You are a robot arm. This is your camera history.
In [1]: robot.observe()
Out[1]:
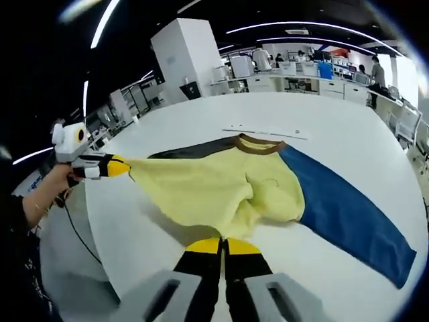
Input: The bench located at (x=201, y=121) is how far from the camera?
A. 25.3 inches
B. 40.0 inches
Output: A
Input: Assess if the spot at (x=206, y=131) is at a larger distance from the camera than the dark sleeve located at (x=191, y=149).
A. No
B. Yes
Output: B
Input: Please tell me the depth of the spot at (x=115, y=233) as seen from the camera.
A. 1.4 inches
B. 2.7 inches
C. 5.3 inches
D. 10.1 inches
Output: D
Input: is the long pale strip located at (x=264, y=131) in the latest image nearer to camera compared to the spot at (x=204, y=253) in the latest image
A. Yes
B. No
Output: B
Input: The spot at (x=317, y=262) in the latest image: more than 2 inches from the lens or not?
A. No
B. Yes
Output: B
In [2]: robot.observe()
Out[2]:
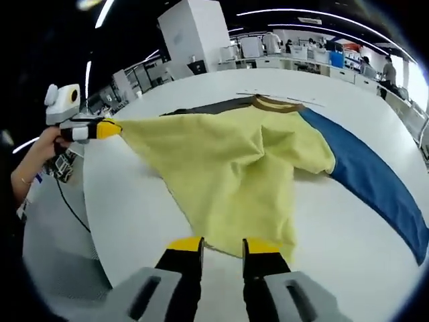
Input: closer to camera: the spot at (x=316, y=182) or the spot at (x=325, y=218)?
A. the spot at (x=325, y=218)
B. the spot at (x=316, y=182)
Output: A
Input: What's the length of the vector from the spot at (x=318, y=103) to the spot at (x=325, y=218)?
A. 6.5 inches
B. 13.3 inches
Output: B
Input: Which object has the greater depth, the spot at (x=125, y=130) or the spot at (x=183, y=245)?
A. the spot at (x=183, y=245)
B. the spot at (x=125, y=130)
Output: B
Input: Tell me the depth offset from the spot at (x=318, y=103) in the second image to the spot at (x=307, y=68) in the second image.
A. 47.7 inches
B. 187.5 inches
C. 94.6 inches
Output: C
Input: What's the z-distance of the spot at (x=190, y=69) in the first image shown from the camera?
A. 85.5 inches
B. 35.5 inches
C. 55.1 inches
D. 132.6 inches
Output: A
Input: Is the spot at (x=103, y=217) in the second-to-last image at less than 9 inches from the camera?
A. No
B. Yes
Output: A
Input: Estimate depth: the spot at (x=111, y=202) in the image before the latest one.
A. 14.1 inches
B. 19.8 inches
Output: A
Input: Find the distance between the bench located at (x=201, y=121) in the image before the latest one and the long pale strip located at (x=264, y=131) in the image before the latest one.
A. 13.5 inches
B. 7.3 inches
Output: A
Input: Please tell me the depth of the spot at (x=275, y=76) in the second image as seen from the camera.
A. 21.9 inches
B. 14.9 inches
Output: A
